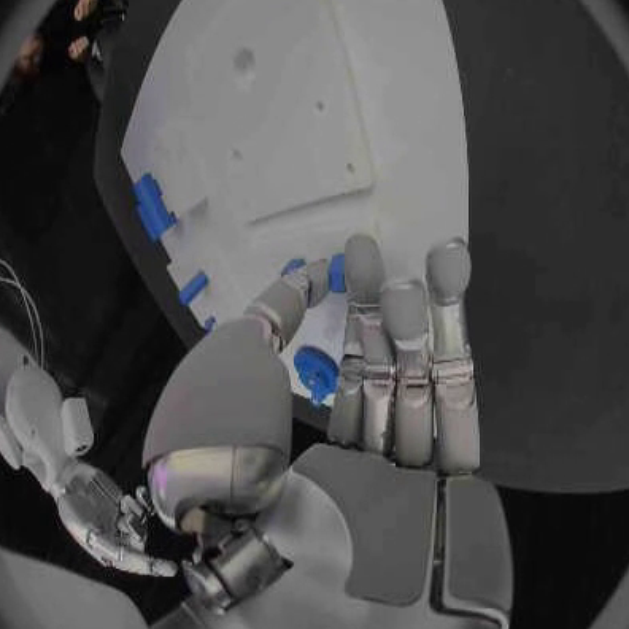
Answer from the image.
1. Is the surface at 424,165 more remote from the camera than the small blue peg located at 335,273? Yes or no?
no
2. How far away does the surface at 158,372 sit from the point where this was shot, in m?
0.952 metres or so.
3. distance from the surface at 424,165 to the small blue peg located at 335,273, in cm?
That's roughly 6.8 centimetres.
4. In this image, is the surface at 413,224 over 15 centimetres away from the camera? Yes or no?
no
